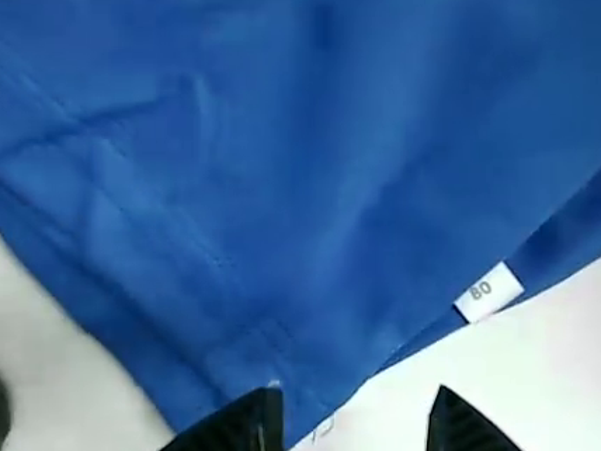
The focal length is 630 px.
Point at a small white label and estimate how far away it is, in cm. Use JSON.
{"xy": [489, 292], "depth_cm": 15.7}
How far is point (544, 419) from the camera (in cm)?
18.7
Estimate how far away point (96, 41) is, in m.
0.126
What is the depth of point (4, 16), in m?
0.123
